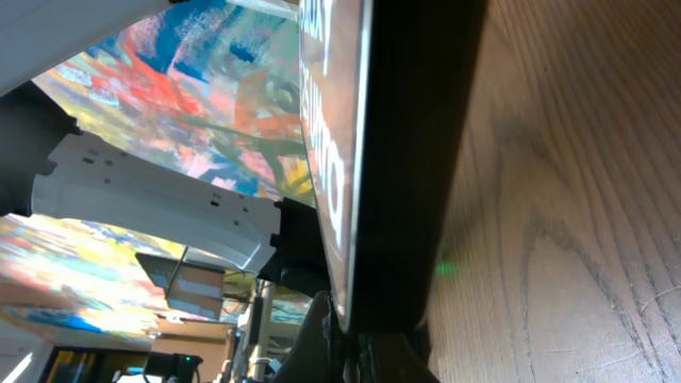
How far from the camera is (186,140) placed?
3.605ft

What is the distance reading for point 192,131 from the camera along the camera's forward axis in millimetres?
1059

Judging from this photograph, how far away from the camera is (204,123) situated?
1.03m

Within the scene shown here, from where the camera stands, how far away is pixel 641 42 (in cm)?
19.8

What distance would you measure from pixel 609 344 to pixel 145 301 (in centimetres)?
317.7

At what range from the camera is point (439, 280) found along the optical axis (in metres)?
0.34

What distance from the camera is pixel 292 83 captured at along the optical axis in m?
0.90

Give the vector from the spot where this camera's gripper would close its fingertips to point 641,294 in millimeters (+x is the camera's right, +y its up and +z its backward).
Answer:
(154, -18, -79)

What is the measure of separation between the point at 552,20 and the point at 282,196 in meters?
1.18

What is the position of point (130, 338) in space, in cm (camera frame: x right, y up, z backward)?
(-232.4, -167.8, -384.4)

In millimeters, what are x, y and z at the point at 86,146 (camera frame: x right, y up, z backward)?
(-197, 34, -269)

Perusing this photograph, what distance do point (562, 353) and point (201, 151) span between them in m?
1.13

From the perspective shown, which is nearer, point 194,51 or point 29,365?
point 194,51

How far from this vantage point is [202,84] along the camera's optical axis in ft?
2.96

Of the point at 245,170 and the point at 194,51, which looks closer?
the point at 194,51

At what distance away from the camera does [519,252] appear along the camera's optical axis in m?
0.25

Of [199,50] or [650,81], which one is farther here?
[199,50]

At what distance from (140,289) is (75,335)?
2345 mm

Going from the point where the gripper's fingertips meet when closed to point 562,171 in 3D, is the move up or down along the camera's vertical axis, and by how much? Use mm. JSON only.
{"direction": "up", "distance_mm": 47}

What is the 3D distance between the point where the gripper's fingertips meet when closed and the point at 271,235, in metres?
0.24

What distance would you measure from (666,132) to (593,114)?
0.147 feet

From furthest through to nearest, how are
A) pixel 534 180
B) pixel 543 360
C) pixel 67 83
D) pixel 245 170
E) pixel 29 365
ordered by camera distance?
1. pixel 29 365
2. pixel 245 170
3. pixel 67 83
4. pixel 534 180
5. pixel 543 360

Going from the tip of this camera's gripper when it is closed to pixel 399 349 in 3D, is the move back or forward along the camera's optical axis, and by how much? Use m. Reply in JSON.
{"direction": "back", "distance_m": 0.027}

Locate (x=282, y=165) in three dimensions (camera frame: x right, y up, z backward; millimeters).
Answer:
(-189, 83, -1197)

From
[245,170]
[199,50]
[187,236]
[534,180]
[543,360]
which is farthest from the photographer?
[245,170]

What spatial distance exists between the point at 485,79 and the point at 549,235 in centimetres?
17.1

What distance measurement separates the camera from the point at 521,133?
27.3cm
